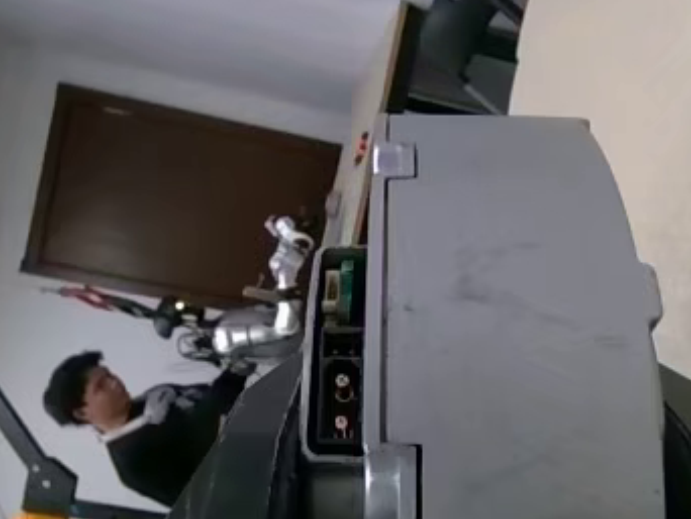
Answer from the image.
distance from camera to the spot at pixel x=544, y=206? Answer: About 80 mm
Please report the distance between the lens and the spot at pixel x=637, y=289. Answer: About 73 mm
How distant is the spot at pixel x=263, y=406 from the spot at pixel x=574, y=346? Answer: About 33 mm
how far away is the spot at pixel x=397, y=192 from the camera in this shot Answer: About 84 mm
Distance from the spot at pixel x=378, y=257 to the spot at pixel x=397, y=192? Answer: About 9 mm
